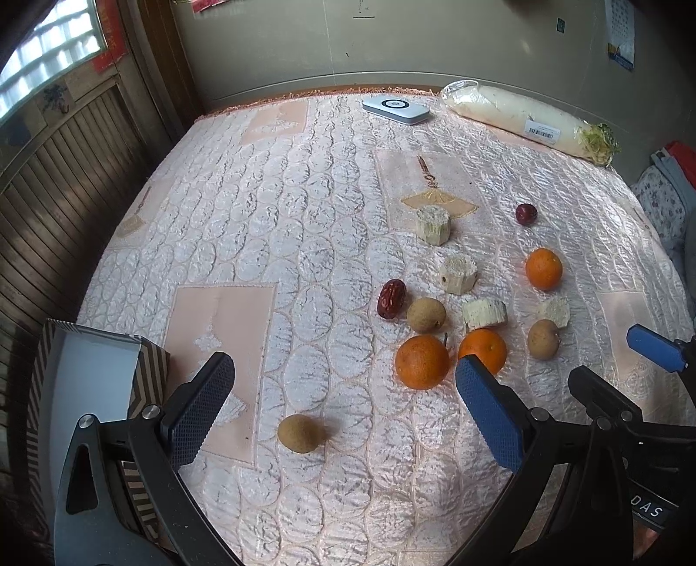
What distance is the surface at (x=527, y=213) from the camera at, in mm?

207 mm

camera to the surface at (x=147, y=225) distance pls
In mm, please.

271 mm

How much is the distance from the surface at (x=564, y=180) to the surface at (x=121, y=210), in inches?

30.4 in

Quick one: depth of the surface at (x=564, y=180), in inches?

10.1 in

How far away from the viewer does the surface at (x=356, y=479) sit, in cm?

12.9 cm

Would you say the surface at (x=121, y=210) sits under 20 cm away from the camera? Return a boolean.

false

